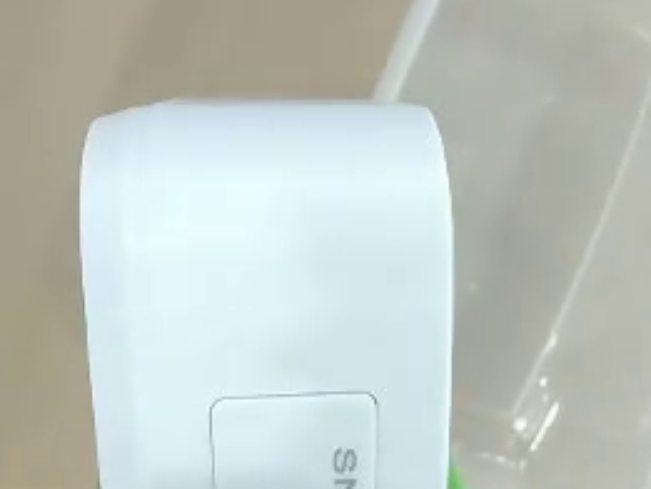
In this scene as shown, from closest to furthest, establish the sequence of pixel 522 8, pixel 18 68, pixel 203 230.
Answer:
1. pixel 203 230
2. pixel 18 68
3. pixel 522 8

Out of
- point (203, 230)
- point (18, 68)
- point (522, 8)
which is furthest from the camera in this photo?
point (522, 8)

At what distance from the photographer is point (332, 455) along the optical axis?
4.15 inches

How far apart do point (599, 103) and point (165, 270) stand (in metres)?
0.437

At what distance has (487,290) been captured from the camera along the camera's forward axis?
0.494 metres

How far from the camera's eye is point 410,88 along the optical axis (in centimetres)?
47.4

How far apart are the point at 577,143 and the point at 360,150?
1.366ft

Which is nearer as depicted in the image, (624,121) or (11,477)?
(11,477)

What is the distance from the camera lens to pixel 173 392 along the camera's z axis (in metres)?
0.102

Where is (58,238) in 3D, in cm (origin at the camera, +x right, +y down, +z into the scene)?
(-13.6, -0.3, 45.2)

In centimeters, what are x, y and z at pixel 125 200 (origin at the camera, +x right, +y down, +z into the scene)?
(-2.2, -0.5, 10.0)

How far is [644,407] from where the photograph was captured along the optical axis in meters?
0.452

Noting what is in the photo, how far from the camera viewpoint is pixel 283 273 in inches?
4.00

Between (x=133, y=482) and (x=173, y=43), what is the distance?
0.374 meters

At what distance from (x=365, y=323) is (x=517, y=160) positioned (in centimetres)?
40.2

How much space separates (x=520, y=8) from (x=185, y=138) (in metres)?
0.413

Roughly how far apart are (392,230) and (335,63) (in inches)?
14.76

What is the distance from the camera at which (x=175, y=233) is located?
10.0 centimetres

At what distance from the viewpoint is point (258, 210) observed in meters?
0.101

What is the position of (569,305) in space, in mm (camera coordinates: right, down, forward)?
(139, 34, 504)

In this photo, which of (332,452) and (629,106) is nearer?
(332,452)

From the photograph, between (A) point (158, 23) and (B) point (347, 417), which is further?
(A) point (158, 23)

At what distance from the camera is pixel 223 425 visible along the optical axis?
104mm
